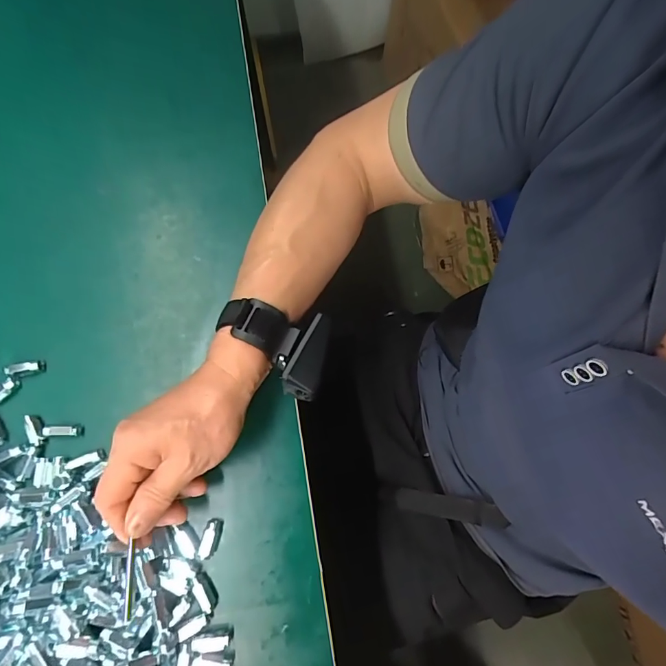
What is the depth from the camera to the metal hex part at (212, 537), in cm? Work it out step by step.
Edge pixels: (217, 518), (204, 560)
Actual size across the view: about 3.6 cm
Size in pixels = sqrt((217 - 204)^2 + (560 - 518)^2) = 44 px
Focal length: about 420 px
Depth = focal length * actual size / size in pixels = 420 * 3.6 / 44 = 34.4 cm
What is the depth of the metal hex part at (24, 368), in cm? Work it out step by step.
Edge pixels: (3, 372), (46, 365)
Actual size across the view: about 3.8 cm
Size in pixels = sqrt((46 - 3)^2 + (372 - 365)^2) = 44 px
Depth = focal length * actual size / size in pixels = 420 * 3.8 / 44 = 36.3 cm
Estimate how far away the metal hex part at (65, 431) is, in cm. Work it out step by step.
Edge pixels: (41, 431), (83, 430)
Actual size across the view: about 3.5 cm
Size in pixels = sqrt((83 - 41)^2 + (431 - 430)^2) = 42 px
Depth = focal length * actual size / size in pixels = 420 * 3.5 / 42 = 35.0 cm
